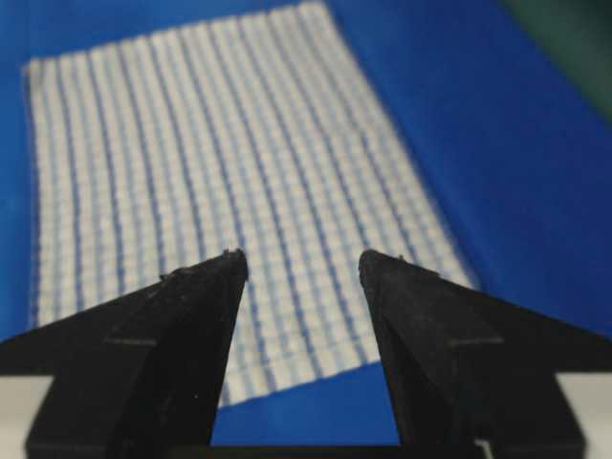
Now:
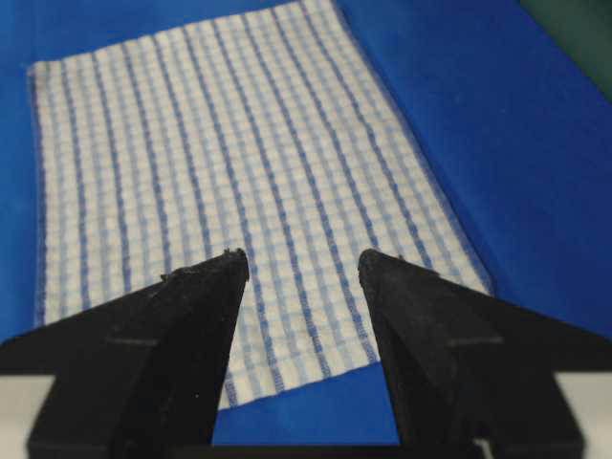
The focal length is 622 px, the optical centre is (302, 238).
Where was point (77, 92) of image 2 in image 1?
[72, 91]
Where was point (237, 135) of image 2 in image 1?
[231, 138]
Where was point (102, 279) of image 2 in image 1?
[97, 279]
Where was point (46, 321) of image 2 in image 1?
[40, 320]
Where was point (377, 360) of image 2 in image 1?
[369, 361]
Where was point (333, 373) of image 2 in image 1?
[325, 374]
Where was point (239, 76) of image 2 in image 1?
[233, 80]
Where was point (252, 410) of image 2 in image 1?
[245, 410]
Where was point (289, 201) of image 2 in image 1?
[282, 203]
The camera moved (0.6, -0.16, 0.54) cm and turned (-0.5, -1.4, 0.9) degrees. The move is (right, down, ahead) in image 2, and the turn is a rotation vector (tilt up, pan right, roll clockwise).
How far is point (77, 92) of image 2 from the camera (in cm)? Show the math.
In image 1: (72, 91)
Lens distortion: small
Corrected for the turn = (72, 91) rotated by (0.5, 1.4, -0.9) degrees = (86, 90)
Parallax in x = 86 - 77 = 9 px, too small to triangulate
Depth by eye ≈ 51.9 cm
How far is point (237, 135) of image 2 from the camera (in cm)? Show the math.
In image 1: (231, 138)
Lens distortion: small
Corrected for the turn = (231, 138) rotated by (0.5, 1.4, -0.9) degrees = (245, 134)
Parallax in x = 245 - 237 = 8 px, too small to triangulate
Depth by eye ≈ 47.5 cm
